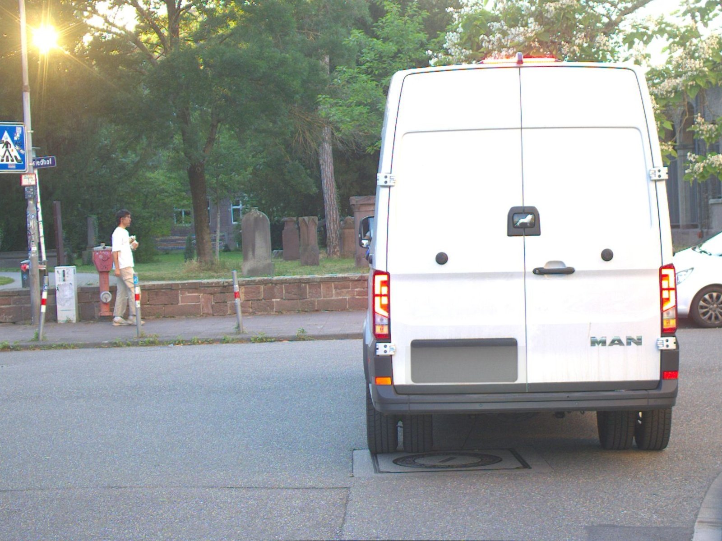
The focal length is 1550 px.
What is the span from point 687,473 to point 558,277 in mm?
1494

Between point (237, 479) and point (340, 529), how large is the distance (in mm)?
1529

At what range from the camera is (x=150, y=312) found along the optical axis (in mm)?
26078

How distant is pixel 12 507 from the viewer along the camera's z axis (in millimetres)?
8895

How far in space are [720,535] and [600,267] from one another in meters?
1.99

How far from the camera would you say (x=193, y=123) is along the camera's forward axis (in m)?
41.6

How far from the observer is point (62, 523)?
8.44 metres

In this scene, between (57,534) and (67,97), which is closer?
(57,534)

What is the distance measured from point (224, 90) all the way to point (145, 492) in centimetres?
3170

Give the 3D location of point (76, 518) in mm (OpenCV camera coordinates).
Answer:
(-1550, 1338, 8439)

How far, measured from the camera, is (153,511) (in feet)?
28.5

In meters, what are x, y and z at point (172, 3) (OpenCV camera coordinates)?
(-6.22, -8.76, 51.23)

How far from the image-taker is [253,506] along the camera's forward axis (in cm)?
881

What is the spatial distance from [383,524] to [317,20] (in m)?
41.8

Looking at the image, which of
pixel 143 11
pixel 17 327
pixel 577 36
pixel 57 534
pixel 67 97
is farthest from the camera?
pixel 143 11

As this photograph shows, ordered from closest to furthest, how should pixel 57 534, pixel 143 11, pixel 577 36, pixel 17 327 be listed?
pixel 57 534 < pixel 577 36 < pixel 17 327 < pixel 143 11

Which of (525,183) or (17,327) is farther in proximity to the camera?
(17,327)

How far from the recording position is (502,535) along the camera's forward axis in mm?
8043

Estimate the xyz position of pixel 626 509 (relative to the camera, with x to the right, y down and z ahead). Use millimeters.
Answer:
(1513, 1354, 8795)

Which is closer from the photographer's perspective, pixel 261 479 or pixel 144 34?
pixel 261 479

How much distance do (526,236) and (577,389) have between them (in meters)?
0.98

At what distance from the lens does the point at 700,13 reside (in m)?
23.6

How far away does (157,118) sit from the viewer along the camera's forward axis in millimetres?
41755
